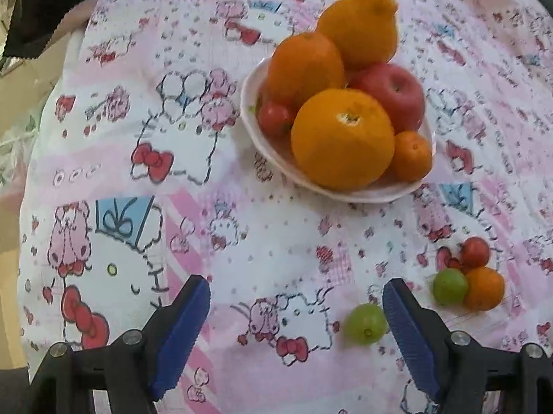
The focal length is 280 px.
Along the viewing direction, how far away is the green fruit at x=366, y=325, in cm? Estimated at 18.0 cm.
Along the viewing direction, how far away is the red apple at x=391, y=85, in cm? Estimated at 22.7 cm.
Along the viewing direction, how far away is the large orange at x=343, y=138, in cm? Estimated at 18.1 cm.
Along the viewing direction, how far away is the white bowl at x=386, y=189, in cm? Estimated at 23.4 cm.
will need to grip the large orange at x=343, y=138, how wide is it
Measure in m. My estimate is 0.077 m.
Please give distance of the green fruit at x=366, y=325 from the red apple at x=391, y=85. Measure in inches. Around 8.0 in.
